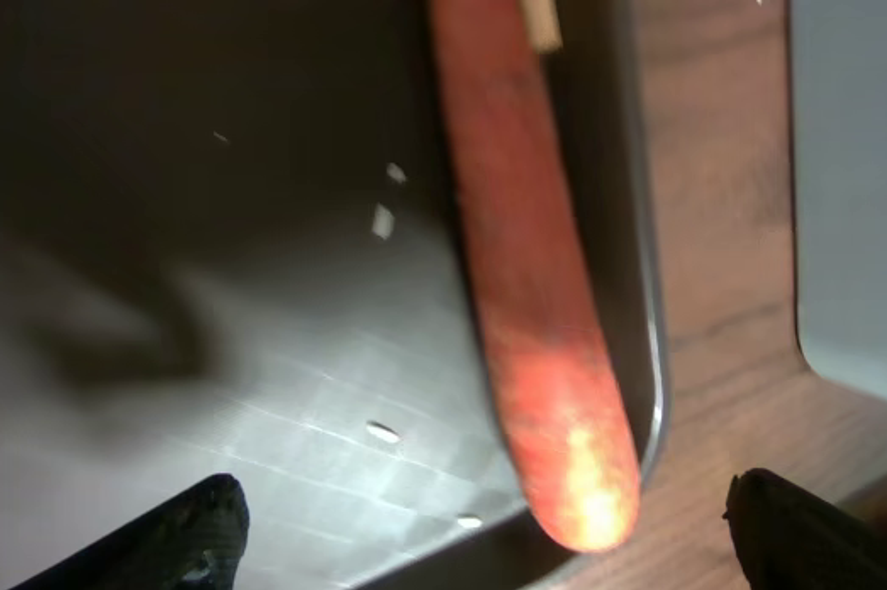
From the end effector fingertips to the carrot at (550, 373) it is 0.031 m.
